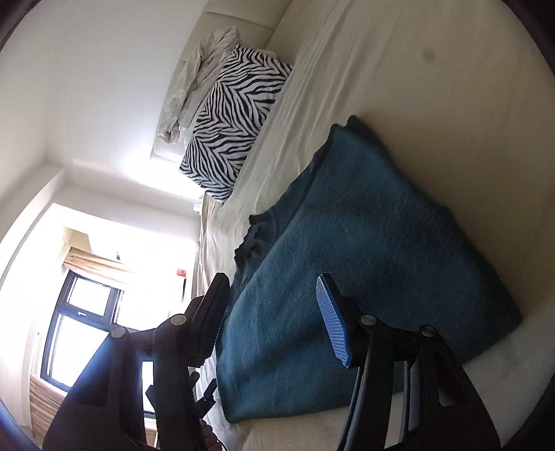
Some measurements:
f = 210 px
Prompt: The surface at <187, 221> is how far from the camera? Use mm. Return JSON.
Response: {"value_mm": 2306}

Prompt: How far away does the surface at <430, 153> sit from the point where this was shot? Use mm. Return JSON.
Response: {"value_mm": 117}

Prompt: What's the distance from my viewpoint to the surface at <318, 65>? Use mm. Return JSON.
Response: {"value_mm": 316}

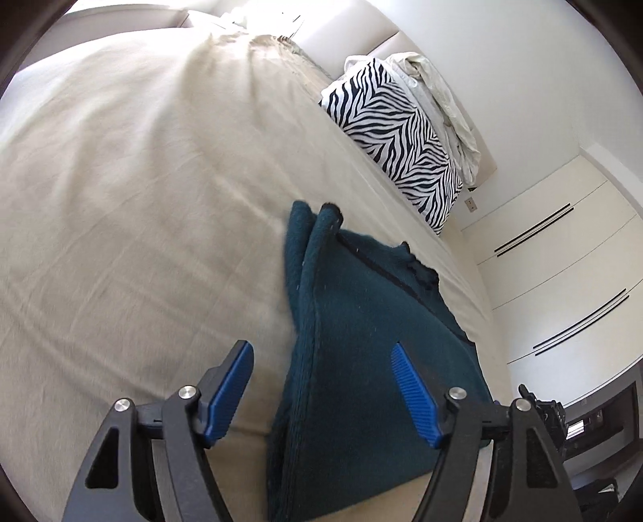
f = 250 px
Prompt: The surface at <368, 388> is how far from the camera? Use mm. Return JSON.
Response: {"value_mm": 167}

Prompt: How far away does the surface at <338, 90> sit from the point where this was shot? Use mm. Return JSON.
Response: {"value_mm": 545}

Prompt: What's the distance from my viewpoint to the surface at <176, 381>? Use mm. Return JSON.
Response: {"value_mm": 89}

